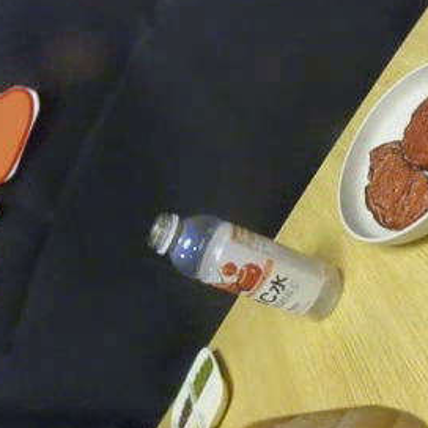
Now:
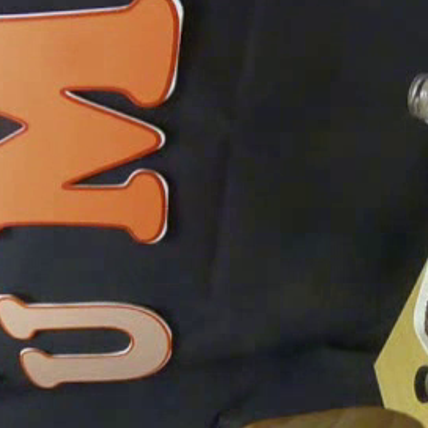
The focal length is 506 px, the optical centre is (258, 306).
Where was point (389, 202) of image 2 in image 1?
[165, 305]
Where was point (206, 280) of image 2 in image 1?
[7, 341]
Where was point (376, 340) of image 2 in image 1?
[148, 426]
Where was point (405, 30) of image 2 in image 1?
[212, 164]
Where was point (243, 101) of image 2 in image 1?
[63, 197]
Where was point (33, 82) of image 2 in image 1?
out of view
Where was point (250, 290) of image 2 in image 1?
[35, 356]
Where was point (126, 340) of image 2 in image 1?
out of view
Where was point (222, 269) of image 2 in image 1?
[15, 332]
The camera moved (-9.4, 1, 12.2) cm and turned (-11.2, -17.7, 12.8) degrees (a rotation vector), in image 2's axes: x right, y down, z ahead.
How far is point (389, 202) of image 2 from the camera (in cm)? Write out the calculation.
Match in image 1: (165, 305)
Lens distortion: too large to triangulate
Depth ~ 65.7 cm
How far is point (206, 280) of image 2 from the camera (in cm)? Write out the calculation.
Match in image 1: (7, 341)
Lens distortion: too large to triangulate
Depth ~ 74.4 cm
